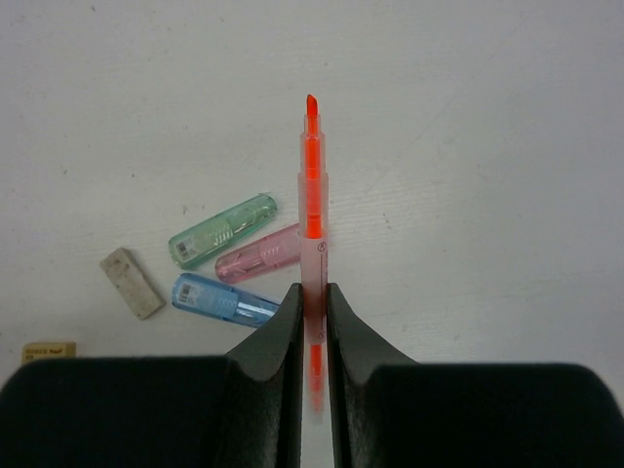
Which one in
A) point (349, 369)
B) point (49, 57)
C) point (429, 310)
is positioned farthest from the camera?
point (49, 57)

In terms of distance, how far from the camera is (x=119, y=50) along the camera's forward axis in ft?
1.010

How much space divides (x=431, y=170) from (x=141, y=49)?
0.252 m

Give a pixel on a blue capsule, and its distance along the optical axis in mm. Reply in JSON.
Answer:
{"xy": [222, 299], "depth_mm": 276}

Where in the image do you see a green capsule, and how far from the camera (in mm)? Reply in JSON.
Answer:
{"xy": [222, 231], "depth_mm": 280}

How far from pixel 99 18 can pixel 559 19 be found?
372 millimetres

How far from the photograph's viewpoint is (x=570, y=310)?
283 mm

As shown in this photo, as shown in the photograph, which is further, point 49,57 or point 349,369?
point 49,57

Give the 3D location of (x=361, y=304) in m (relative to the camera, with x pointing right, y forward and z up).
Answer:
(0.031, 0.286, -0.048)

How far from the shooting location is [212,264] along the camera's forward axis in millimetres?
289

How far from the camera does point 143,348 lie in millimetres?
286

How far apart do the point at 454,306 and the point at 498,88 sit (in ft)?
0.573

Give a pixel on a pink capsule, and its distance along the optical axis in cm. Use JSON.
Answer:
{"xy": [258, 253], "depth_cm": 28.0}

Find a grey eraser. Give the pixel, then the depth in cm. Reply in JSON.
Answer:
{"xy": [132, 283], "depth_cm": 28.1}

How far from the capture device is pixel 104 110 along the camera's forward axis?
30.4 centimetres

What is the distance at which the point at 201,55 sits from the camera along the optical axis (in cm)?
30.6

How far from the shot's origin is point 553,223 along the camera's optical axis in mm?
289

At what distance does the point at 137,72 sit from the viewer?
306 mm

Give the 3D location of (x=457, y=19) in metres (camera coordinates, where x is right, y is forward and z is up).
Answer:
(0.111, 0.305, 0.177)

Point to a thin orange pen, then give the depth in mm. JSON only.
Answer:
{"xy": [310, 175], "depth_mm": 127}

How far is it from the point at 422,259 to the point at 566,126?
6.12 inches
